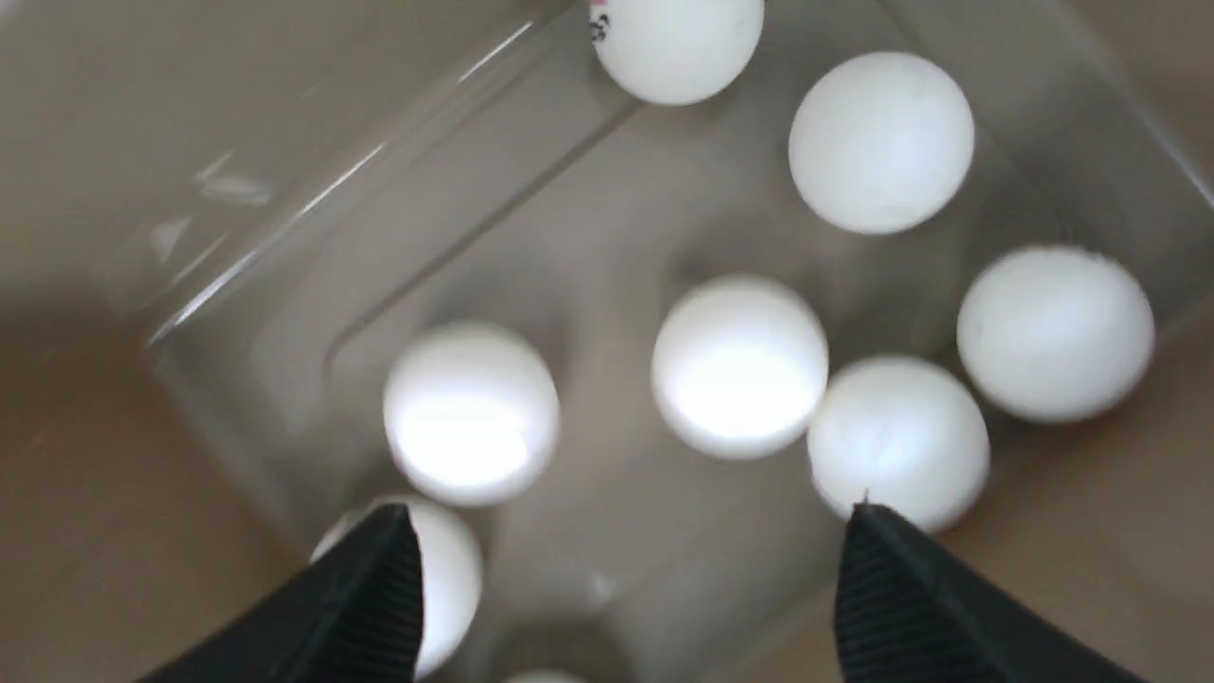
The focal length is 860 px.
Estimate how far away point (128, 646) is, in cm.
16.4
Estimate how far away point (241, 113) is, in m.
0.199
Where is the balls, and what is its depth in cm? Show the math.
Position in the image: (739, 365)
Edges: (696, 449), (781, 284)
Span in pixels = sqrt((781 - 696)^2 + (449 - 284)^2) = 186 px
Physical span ≈ 4.3 cm
Depth = focal length * physical span / span in pixels = 860 * 4.3 / 186 = 19.9 cm
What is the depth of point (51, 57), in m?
0.149
